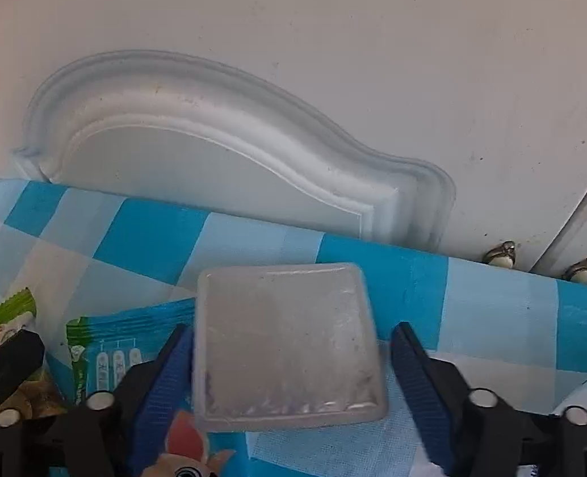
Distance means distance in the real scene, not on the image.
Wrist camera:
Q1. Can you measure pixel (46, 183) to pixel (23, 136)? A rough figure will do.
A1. 2 in

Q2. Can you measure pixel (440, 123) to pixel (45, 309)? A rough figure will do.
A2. 8 in

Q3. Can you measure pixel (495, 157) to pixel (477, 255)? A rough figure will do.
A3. 3 in

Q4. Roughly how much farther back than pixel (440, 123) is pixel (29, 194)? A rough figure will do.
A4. 4 in

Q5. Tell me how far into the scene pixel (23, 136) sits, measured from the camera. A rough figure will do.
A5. 7 in

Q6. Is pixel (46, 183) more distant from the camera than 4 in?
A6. yes

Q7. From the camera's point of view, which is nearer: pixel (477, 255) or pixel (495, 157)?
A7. pixel (495, 157)

